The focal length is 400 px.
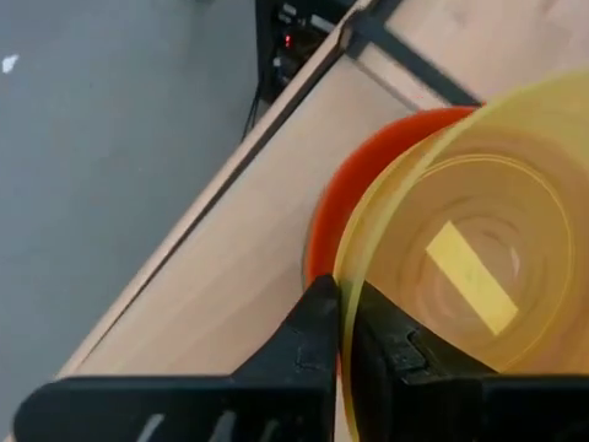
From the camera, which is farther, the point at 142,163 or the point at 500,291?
the point at 142,163

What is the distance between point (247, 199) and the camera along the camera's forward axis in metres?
0.187

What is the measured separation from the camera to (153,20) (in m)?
1.218

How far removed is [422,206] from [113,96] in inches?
48.89

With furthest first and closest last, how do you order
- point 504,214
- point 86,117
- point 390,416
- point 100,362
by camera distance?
point 86,117
point 100,362
point 504,214
point 390,416

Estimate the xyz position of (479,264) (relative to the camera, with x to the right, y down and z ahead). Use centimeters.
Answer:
(6.5, 1.5, 13.8)

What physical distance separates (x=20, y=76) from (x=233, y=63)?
24.06 inches

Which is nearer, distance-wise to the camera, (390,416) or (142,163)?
(390,416)

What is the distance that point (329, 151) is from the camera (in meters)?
0.193

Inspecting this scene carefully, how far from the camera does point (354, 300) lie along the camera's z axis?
3.38 inches

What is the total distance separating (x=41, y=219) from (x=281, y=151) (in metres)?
1.148

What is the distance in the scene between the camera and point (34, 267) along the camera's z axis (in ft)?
3.574

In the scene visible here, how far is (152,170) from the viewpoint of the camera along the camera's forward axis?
3.778 feet

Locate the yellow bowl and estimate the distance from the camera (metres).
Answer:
(527,233), 0.138 metres

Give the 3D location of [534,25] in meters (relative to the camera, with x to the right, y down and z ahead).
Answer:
(0.236, -0.192, 0.380)

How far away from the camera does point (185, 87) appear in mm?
1194

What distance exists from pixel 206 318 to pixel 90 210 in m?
1.085

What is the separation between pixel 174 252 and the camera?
181 millimetres
